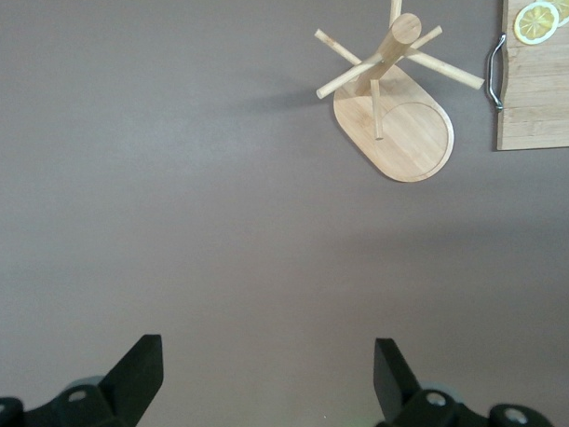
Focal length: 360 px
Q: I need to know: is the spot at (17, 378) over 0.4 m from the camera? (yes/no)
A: Yes
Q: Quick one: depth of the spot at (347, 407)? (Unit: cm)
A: 68.1 cm
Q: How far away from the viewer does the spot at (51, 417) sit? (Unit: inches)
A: 3.9 in
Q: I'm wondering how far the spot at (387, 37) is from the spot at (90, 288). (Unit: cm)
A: 64.6 cm
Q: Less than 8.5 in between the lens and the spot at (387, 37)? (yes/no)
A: No
